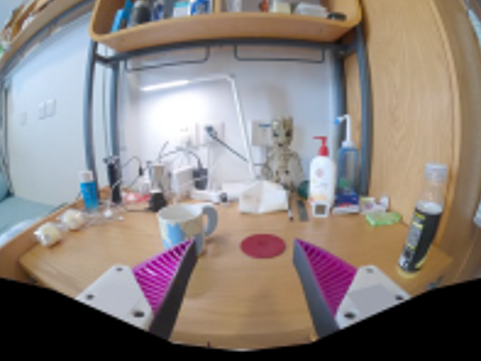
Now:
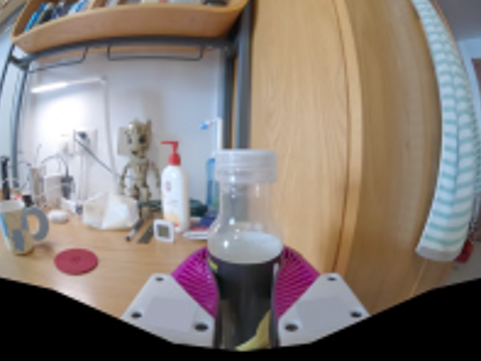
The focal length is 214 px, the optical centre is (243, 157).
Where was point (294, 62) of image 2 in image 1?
[416, 85]
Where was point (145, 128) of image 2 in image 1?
[288, 123]
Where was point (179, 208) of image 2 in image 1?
[329, 190]
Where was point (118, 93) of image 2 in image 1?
[242, 90]
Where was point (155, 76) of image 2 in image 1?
[276, 74]
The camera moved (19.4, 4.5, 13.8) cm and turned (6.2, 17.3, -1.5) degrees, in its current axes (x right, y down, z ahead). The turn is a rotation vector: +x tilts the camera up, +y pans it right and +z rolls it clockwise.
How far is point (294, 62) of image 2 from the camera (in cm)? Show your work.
In image 1: (416, 85)
Lens distortion: too large to triangulate
Estimated depth ≈ 31.8 cm
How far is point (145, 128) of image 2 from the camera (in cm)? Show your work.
In image 1: (288, 123)
Lens distortion: too large to triangulate
Estimated depth ≈ 49.3 cm
